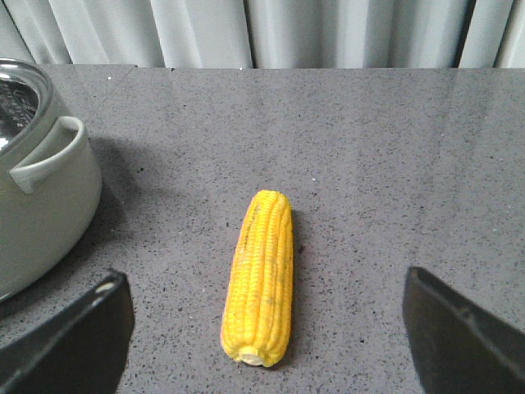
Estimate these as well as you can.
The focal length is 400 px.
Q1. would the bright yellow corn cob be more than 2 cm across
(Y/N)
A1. Y

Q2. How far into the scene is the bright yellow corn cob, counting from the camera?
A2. 27.9 cm

